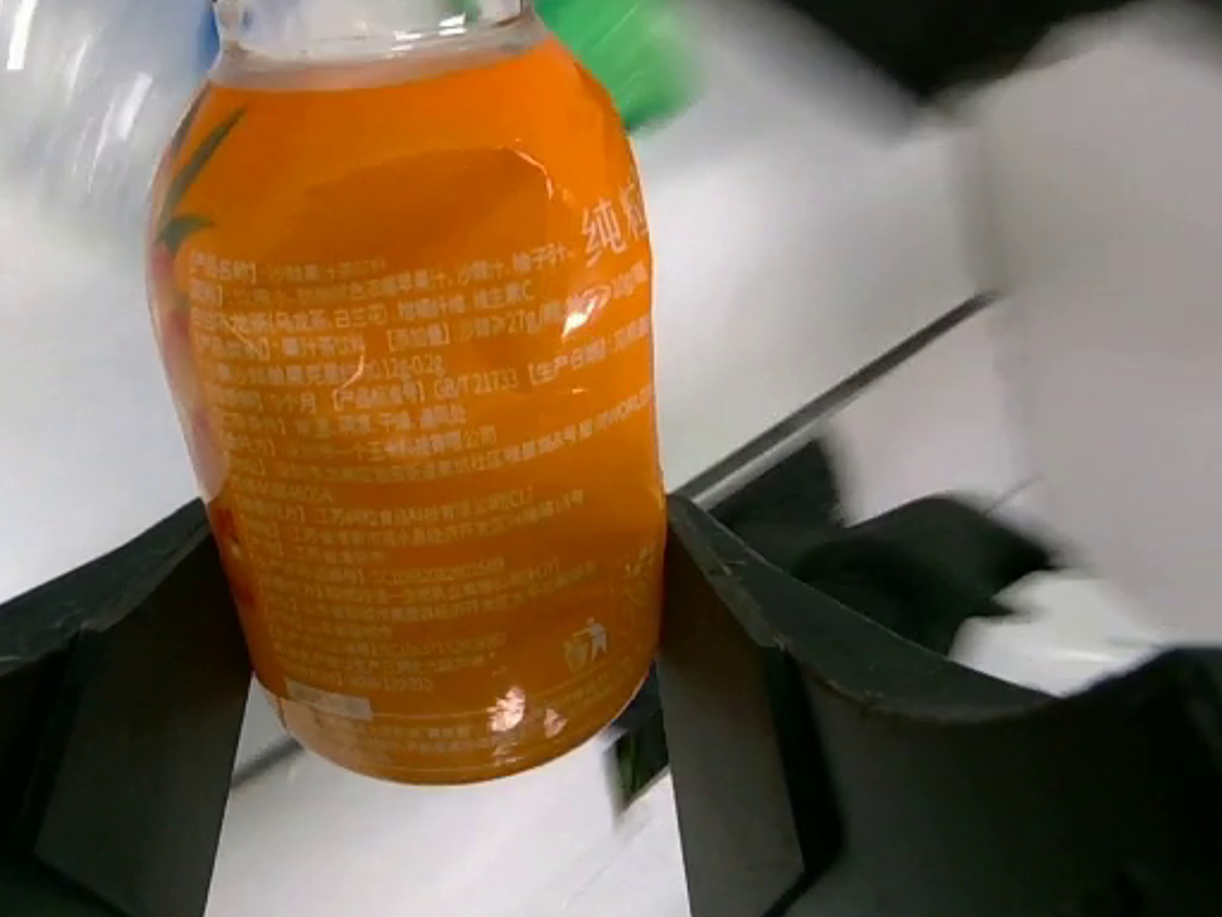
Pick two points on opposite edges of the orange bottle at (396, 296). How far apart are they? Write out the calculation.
Actual size ≈ 5.1 cm
Endpoints: (154, 310), (650, 283)
Size in the image = √((650 − 154)² + (310 − 283)²) = 497 px
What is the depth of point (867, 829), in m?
0.060
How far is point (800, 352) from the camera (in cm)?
53.5
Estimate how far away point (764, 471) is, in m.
0.515
